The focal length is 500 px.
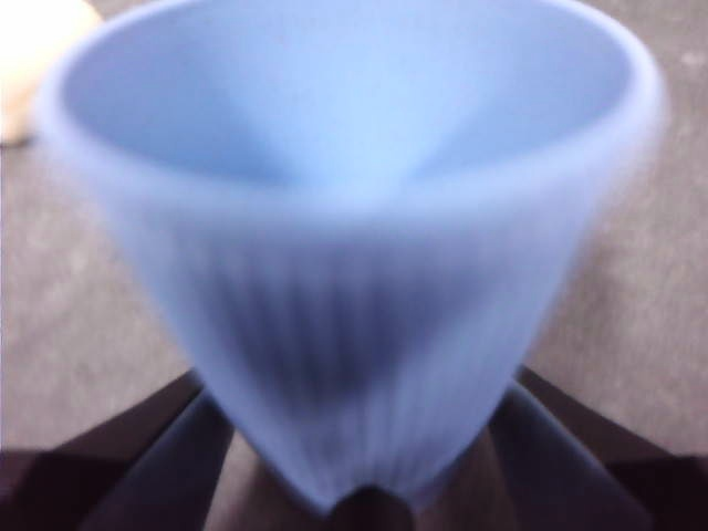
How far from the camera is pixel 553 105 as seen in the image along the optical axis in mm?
80

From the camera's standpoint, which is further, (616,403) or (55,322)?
(55,322)

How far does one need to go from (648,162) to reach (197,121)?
0.19 metres

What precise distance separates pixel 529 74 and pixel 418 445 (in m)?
0.07

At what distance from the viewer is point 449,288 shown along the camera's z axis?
6.1 centimetres

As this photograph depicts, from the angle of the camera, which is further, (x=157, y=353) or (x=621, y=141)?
(x=157, y=353)

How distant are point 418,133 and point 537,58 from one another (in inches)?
1.08

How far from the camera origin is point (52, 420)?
146 mm

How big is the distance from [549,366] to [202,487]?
0.336 feet

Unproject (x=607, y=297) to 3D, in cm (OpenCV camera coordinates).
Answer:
(8.2, 1.1, 16.7)

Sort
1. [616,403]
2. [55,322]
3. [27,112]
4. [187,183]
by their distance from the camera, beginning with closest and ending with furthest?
[187,183] < [616,403] < [55,322] < [27,112]

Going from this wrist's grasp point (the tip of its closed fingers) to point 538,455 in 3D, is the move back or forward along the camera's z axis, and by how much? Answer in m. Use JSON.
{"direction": "back", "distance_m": 0.035}

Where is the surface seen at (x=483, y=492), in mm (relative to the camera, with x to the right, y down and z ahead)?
(31, 59, 129)

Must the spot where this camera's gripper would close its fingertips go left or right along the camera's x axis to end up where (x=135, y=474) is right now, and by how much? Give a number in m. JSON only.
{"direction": "left", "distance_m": 0.035}

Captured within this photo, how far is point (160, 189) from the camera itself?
5.8cm

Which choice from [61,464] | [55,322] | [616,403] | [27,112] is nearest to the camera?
[61,464]

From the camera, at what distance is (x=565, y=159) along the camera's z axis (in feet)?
0.20

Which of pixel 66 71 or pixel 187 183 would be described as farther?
pixel 187 183

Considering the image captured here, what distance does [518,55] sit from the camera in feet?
0.28

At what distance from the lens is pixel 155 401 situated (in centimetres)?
9.7

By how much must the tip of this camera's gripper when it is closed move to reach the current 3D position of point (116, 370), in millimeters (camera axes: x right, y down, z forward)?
(-76, 7, 22)

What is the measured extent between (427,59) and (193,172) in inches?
1.91

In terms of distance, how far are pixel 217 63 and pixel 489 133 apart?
0.168ft

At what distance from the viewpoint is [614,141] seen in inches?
2.53

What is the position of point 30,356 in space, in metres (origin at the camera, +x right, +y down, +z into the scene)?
(-0.106, 0.030, 0.160)

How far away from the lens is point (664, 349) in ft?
0.51

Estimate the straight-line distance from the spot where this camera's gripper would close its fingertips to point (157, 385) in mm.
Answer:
66
